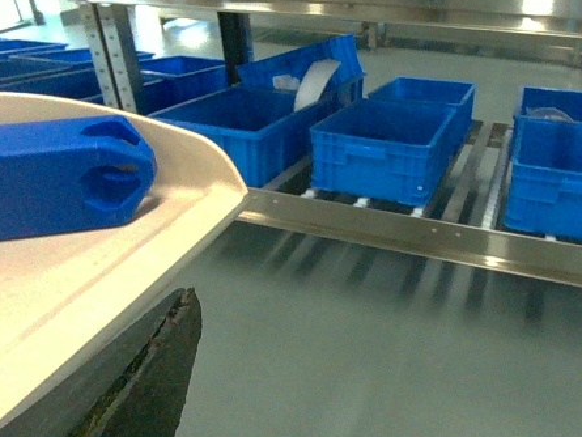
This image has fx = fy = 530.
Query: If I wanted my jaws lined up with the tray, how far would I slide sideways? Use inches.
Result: 6.0 in to the left.
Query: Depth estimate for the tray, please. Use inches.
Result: 8.7 in.
